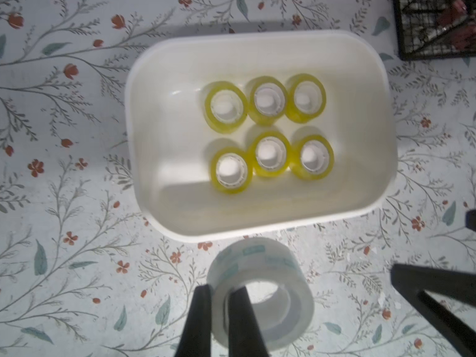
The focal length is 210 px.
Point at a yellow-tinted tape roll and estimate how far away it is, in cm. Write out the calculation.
Pixel: (309, 173)
Opposite edges: (312, 135), (312, 179)
Size in pixels = 179 - 135 = 44 px
True size: about 4.8 cm
Depth = focal length * true size / size in pixels = 210 * 4.8 / 44 = 22.9 cm
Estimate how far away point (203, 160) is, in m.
0.24
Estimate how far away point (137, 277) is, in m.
0.23
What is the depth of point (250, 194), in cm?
24.7
